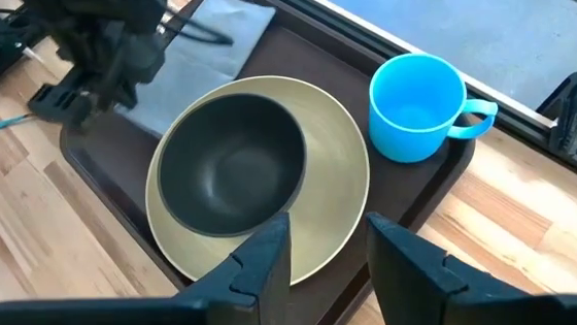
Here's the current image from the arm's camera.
From where this photo was taken, how far away is the grey napkin seen at (222, 29)? Report lengths in centimetres. Answer: Approximately 49.6 centimetres.
Can you tell how far point (501, 190) is from the camera? Report lengths in centimetres. Answer: I'd estimate 34.4 centimetres.
From where this photo was taken, how far away is point (70, 50)? Report lengths in centimetres. Answer: 34.3 centimetres, roughly.
Distance from point (11, 29) to the grey napkin seen at (222, 29)? Report lengths in centimetres. Answer: It's about 36.4 centimetres.
depth of point (415, 173)
Report lengths in centimetres. Answer: I'd estimate 36.5 centimetres.
I want to know how far point (249, 91) is from the camera. Report lengths in centimetres. Answer: Close to 42.2 centimetres.
